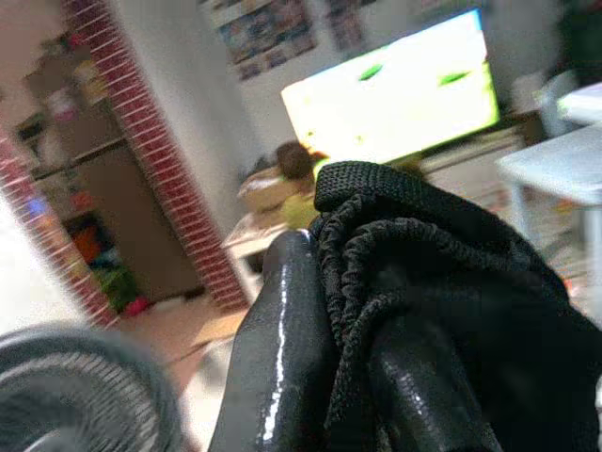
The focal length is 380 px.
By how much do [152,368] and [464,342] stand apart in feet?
1.541

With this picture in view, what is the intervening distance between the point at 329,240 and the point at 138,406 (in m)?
0.470

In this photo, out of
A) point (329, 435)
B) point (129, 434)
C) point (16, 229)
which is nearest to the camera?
point (329, 435)

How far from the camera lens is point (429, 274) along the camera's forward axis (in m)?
0.072

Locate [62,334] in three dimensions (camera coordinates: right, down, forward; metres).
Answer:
(-0.276, 0.121, 0.426)

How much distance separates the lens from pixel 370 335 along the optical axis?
59mm

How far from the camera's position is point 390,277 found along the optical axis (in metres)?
0.069

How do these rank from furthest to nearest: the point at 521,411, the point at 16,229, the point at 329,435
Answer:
the point at 16,229
the point at 521,411
the point at 329,435

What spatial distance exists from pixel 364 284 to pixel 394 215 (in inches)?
0.64

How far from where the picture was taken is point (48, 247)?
40.65 inches

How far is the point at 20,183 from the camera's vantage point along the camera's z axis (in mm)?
1077

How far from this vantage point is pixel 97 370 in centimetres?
43.8

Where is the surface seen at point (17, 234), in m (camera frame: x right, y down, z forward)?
(-0.739, 0.017, 0.961)

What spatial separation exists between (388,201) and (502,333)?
0.110 ft

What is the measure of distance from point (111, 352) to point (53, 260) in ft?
2.436

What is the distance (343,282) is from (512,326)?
35 mm

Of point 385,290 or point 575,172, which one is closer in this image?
point 385,290

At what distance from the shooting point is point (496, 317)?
0.072 m

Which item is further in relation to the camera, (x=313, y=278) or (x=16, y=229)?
(x=16, y=229)

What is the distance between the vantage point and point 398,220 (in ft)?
0.236

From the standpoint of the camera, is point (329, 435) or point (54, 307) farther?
point (54, 307)

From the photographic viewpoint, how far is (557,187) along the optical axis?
101.8 centimetres

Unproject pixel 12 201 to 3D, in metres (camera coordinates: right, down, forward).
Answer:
(-0.802, -0.075, 1.026)
